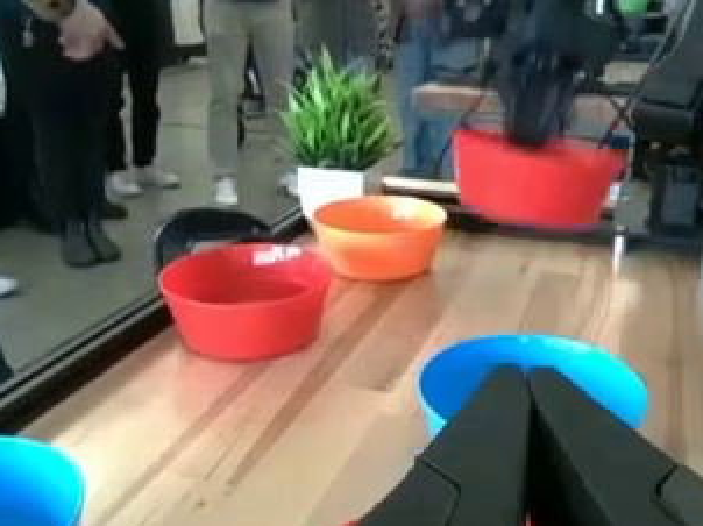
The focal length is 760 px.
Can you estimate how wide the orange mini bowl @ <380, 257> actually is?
Maybe 107 mm.
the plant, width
roughly 98 mm
